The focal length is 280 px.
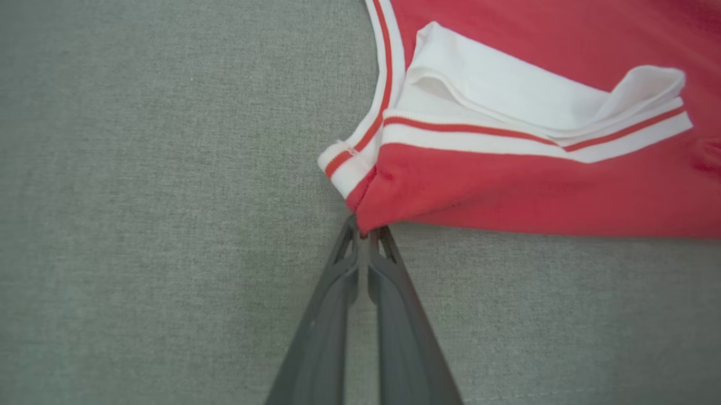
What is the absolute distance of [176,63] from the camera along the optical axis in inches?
5.34

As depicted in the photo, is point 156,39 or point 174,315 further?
point 156,39

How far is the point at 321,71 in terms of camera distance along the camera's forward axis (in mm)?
138

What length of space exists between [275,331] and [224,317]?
2.0 cm

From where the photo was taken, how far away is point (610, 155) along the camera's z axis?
118 millimetres

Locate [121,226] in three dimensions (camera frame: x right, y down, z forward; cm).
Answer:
(-9.7, 1.3, 10.9)

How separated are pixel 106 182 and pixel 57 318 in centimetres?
5.6

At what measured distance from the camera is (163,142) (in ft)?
0.395

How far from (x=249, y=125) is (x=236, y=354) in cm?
9.5

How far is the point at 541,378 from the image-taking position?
0.104 m

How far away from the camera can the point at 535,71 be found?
137mm

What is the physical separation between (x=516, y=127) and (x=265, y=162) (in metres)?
0.112

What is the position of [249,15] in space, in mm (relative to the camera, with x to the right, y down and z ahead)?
(-61, -101, 152)

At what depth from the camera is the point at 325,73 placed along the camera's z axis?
138 millimetres

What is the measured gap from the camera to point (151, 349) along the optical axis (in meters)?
0.099

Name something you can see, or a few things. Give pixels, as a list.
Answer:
- garment (535, 185)

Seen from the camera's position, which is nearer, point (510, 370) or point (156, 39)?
point (510, 370)
